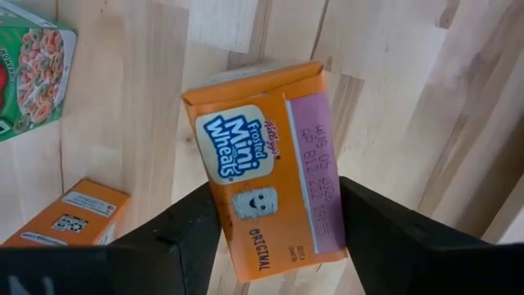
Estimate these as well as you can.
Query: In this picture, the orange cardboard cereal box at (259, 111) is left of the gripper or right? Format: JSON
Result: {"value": "left"}
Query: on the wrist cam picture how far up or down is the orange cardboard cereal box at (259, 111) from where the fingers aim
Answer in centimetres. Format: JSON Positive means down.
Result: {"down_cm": -3.7}
